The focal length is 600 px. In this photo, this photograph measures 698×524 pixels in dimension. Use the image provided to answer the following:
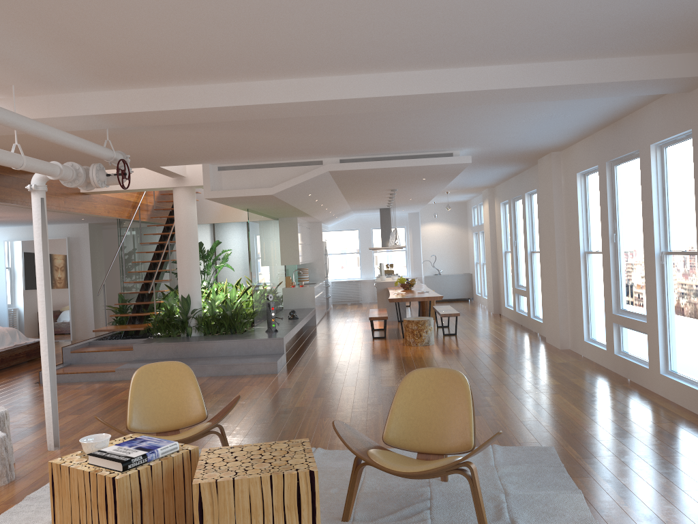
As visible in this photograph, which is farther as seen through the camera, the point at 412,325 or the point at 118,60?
the point at 412,325

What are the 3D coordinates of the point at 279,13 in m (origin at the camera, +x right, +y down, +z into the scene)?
(-0.38, -1.35, 3.28)

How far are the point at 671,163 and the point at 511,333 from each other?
4990mm

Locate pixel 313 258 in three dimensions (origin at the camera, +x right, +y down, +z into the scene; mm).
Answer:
(-874, -93, 15052)

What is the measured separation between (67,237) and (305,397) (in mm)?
8099

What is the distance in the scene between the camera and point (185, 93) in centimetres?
456

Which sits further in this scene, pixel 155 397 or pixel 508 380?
pixel 508 380

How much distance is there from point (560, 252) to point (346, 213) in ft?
25.0

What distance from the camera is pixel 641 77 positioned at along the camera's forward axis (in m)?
4.40

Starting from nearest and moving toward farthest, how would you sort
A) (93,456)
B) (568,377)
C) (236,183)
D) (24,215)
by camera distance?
(93,456) → (568,377) → (236,183) → (24,215)

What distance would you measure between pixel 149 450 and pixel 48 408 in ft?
8.04

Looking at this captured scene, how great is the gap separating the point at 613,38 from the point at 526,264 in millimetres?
6782

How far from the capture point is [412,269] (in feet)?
57.2

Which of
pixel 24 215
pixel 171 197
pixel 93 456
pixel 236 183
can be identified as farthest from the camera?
pixel 171 197

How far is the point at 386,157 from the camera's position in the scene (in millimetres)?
7791

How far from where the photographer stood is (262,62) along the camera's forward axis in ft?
13.4

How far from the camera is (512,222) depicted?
37.4 feet

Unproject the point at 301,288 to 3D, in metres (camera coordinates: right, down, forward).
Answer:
(-0.98, 0.56, 12.57)

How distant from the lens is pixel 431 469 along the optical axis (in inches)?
120

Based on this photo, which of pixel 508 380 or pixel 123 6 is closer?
pixel 123 6

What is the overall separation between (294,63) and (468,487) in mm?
2994

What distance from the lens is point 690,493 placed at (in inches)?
137

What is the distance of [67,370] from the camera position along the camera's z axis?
311 inches
